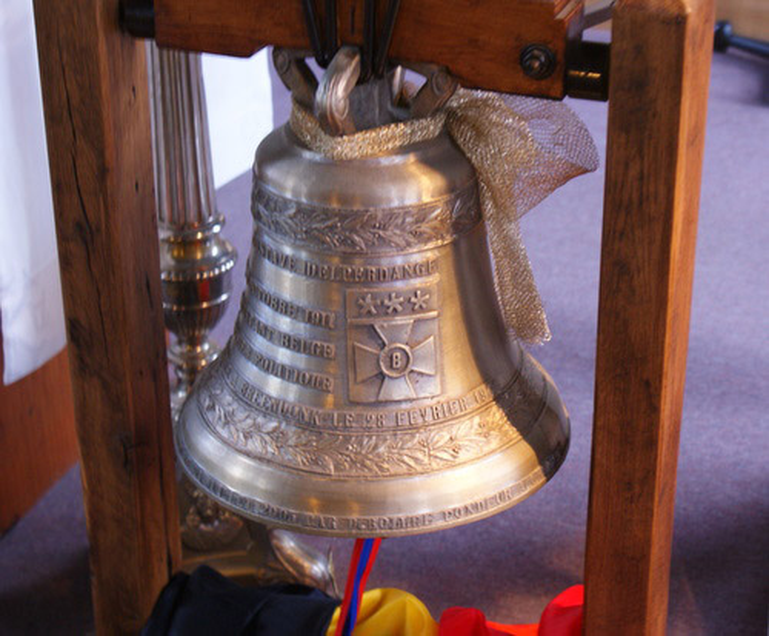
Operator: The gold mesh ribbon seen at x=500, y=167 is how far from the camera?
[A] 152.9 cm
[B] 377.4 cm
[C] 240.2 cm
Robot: [A]
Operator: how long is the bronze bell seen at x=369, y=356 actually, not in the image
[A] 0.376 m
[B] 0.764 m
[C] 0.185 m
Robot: [A]
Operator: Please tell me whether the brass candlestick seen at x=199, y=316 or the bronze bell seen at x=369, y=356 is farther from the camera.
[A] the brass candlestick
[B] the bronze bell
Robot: [A]
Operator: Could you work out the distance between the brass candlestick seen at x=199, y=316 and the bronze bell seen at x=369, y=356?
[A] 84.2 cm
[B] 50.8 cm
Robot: [A]
